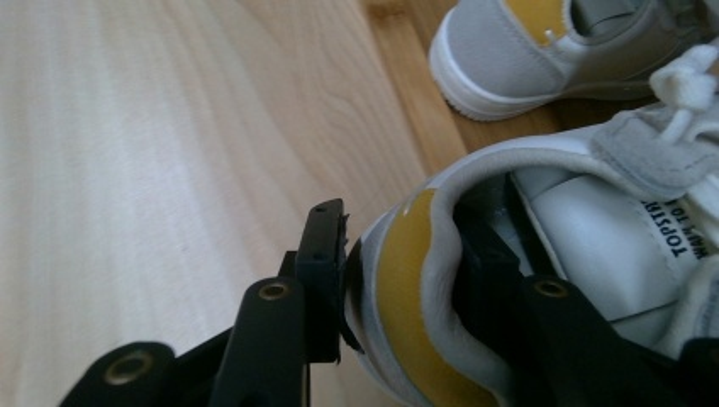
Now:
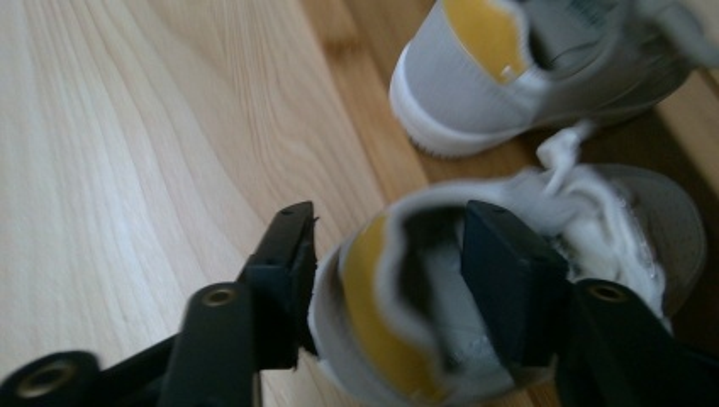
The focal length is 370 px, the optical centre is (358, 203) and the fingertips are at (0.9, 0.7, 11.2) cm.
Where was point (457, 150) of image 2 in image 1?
[490, 112]
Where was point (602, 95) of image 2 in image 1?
[633, 64]
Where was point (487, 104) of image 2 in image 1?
[525, 66]
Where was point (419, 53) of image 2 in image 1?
[464, 16]
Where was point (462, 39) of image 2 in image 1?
[508, 2]
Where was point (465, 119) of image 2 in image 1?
[502, 81]
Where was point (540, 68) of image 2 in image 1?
[578, 34]
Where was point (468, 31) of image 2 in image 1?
out of view
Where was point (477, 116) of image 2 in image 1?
[514, 78]
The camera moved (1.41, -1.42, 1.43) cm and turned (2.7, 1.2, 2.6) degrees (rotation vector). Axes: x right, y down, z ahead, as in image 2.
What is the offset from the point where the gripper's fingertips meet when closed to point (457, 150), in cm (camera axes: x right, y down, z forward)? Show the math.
In image 1: (490, 112)
Lens distortion: small
With the camera's turn undone = (490, 112) rotated by (-2.7, -1.2, -2.6) degrees = (476, 125)
Parallax in y = 125 - 150 = -25 px
Pixels from centre = 125 - 203 = -78 px
Depth = (focal length × move down - pixels from centre × move ahead) / parallax = (370 × (-1.42) - (-78) × 1.43) / (-25) = (-525.4 - (-111.54)) / (-25) = -413.86 / (-25) = 16.6 cm
Right of the camera = (x - centre x) × depth / focal length = (457 - 358) × 16.6 / 370 = 4.4 cm
Down from the camera = (y - centre y) × depth / focal length = (150 - 203) × 16.6 / 370 = -2.4 cm
From the fingertips = (right, down, depth) - fingertips = (4.4, -2.4, 16.6) - (0.9, 0.7, 11.2) = (3.5, -3.1, 5.4) cm
Would closing now pinch that exact spot? no
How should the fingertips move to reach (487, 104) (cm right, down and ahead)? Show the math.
In image 1: (525, 66)
Lens distortion: small
With the camera's turn undone = (525, 66) rotated by (-2.7, -1.2, -2.6) degrees = (507, 80)
Parallax in y = 80 - 104 = -24 px
Pixels from centre = 80 - 203 = -123 px
Depth = (focal length × move down - pixels from centre × move ahead) / parallax = (370 × (-1.42) - (-123) × 1.43) / (-24) = (-525.4 - (-175.89)) / (-24) = -349.51 / (-24) = 14.6 cm
Right of the camera = (x - centre x) × depth / focal length = (487 - 358) × 14.6 / 370 = 5.1 cm
Down from the camera = (y - centre y) × depth / focal length = (104 - 203) × 14.6 / 370 = -3.9 cm
From the fingertips = (right, down, depth) - fingertips = (5.1, -3.9, 14.6) - (0.9, 0.7, 11.2) = (4.2, -4.6, 3.4) cm
Would closing now pinch that exact spot? no
